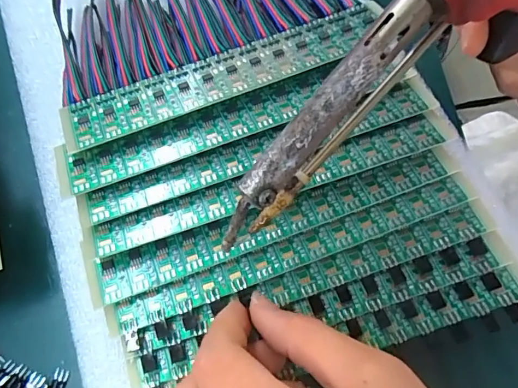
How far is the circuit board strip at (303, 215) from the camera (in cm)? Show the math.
Edges: (101, 288), (443, 163)
Real size: about 15.6 cm
Size in pixels = sqrt((443 - 101)^2 + (288 - 163)^2) = 364 px
Focal length: about 430 px
Depth = focal length * real size / size in pixels = 430 * 15.6 / 364 = 18.4 cm
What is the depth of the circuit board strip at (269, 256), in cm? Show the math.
Edges: (117, 320), (462, 190)
Real size: about 15.6 cm
Size in pixels = sqrt((462 - 117)^2 + (320 - 190)^2) = 369 px
Depth = focal length * real size / size in pixels = 430 * 15.6 / 369 = 18.2 cm
